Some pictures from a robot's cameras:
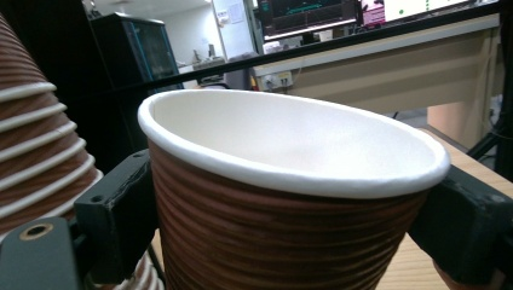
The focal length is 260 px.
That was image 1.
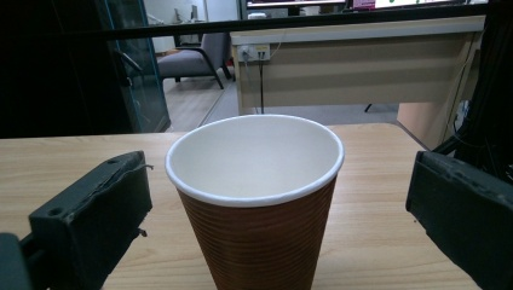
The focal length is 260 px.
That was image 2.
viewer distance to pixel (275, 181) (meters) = 0.2
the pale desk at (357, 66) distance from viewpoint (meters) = 1.4
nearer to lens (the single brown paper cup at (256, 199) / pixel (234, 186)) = single brown paper cup at (256, 199)
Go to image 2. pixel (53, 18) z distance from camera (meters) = 1.1
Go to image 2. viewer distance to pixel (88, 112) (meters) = 1.3
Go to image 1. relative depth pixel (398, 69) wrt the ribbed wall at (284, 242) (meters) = 1.4
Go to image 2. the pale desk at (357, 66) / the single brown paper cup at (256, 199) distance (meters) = 1.5
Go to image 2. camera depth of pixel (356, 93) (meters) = 1.4
